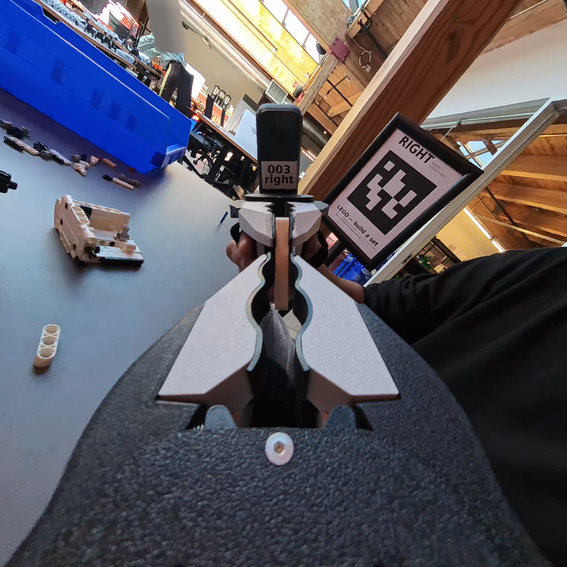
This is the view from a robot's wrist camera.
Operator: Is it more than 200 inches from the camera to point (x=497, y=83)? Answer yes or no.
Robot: no
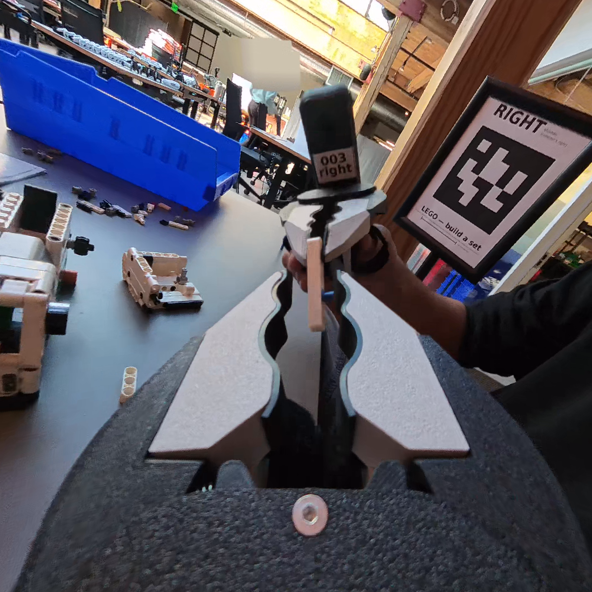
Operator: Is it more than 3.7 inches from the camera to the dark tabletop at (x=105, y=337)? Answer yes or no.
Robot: yes
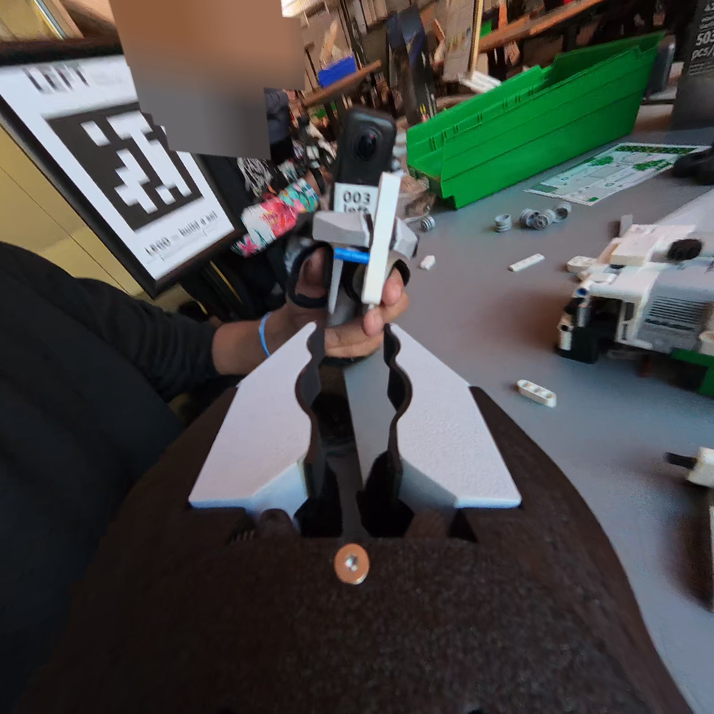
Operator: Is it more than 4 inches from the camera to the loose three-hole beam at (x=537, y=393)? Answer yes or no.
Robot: yes
